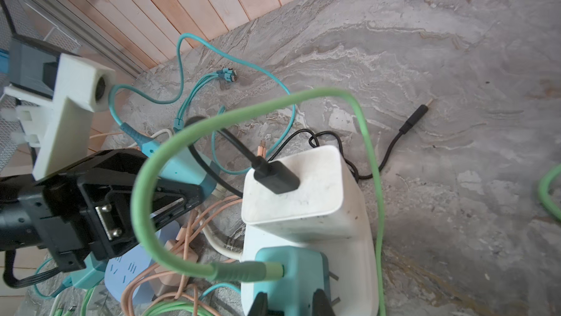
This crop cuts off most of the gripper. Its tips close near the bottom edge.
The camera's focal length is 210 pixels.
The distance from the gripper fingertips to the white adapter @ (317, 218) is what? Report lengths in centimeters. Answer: 3.9
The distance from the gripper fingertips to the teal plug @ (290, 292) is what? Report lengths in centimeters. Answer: 0.9
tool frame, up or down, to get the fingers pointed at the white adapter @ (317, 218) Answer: up
